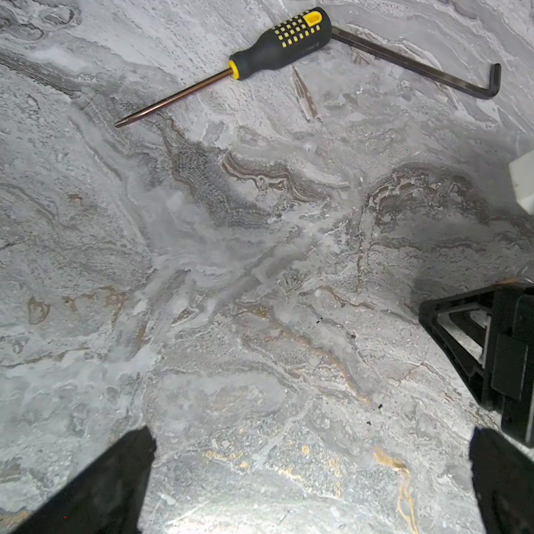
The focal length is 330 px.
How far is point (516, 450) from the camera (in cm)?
8.1
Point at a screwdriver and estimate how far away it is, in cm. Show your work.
Location: (292, 39)
Opposite edges: (131, 123), (329, 20)
Size in pixels = √((329 - 131)² + (123 - 20)²) = 223 px
Actual size ≈ 17.8 cm
Distance from the camera = focal length · actual size / size in pixels = 330 · 17.8 / 223 = 26.3 cm
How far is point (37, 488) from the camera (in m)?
0.194
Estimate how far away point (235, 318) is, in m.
0.238
